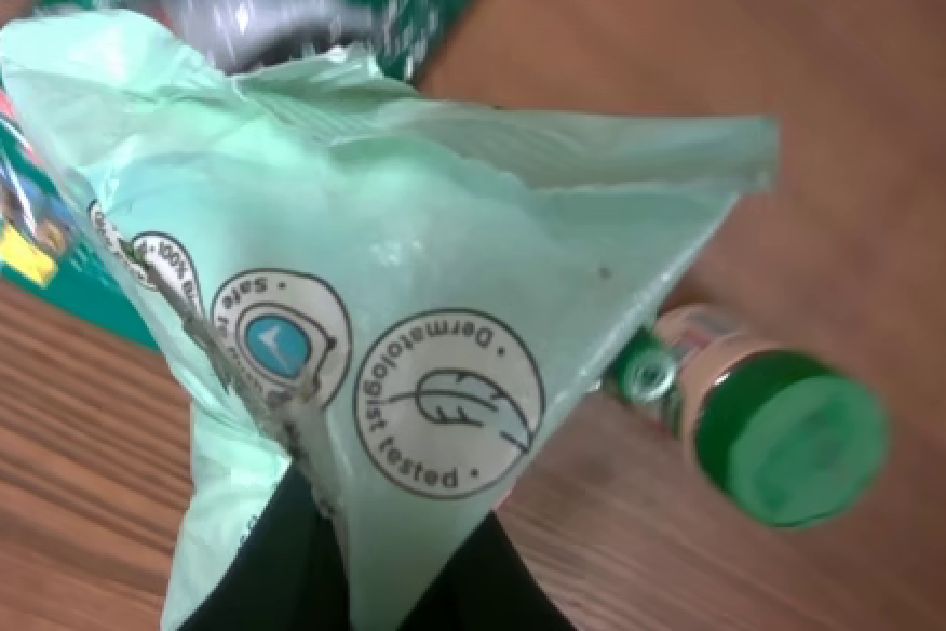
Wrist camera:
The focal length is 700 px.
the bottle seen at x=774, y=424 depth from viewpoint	25.6 centimetres
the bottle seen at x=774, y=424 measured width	5.9 centimetres
